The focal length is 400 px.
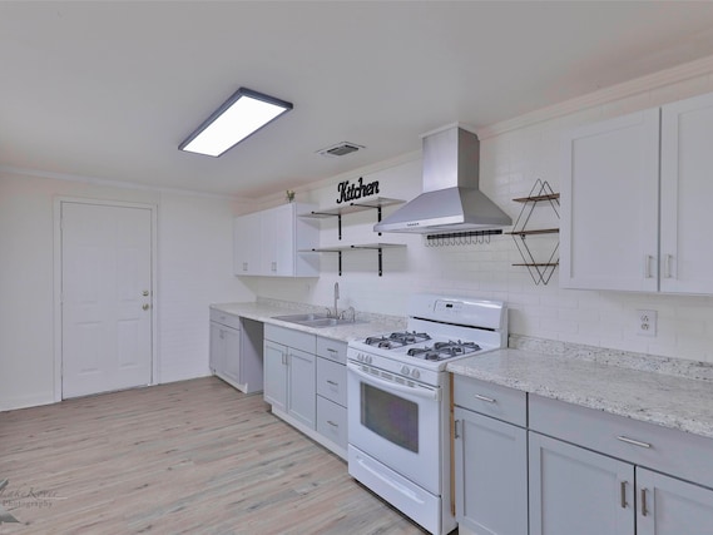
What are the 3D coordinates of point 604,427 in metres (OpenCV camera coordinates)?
(0.97, 0.63, 1.57)

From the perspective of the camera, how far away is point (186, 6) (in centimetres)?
145

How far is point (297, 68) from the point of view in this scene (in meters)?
1.90

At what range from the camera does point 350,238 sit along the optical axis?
12.9ft

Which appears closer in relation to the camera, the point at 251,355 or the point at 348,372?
the point at 348,372

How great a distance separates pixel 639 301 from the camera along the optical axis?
2.02 metres

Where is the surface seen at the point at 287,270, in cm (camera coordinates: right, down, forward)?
(-73, 3, 425)

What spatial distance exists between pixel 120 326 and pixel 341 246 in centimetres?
278

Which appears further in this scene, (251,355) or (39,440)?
(251,355)

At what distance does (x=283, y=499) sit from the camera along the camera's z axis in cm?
248

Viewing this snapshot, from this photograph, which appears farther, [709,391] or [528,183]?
[528,183]

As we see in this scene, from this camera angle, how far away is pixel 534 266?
244cm

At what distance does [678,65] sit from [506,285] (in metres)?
1.39

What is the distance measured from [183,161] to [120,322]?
2182 mm

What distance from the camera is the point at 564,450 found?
66.0 inches

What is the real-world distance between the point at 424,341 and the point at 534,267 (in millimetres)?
854

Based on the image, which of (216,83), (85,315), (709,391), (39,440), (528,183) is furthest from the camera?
(85,315)

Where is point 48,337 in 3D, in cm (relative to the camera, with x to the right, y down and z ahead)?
(-314, 71, 410)

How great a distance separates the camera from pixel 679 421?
137cm

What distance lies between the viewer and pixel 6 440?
128 inches

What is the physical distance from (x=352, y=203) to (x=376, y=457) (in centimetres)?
197

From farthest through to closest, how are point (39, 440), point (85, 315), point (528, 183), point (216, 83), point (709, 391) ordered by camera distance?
point (85, 315)
point (39, 440)
point (528, 183)
point (216, 83)
point (709, 391)

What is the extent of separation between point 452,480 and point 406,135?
2203 millimetres
